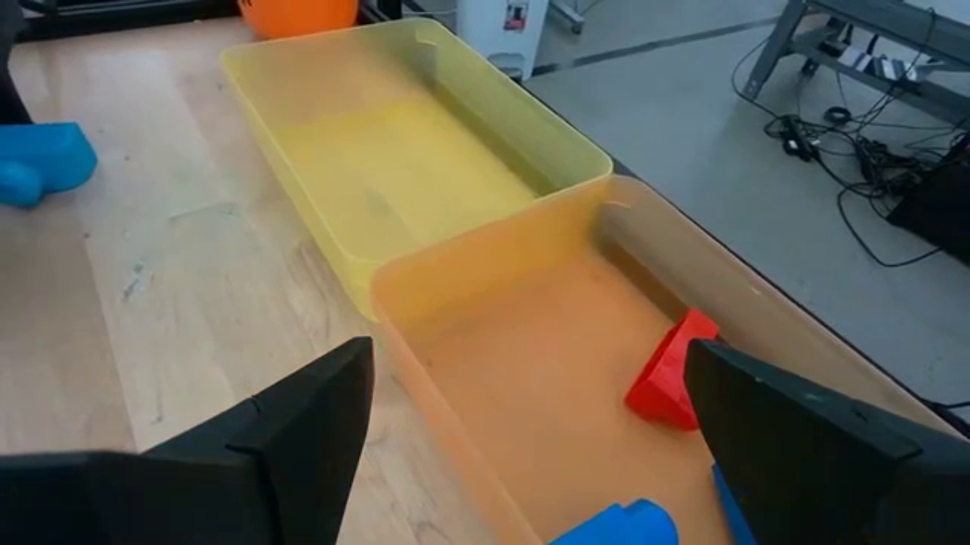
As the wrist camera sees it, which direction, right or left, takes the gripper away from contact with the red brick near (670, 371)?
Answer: left
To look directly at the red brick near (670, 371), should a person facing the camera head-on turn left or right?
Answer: left
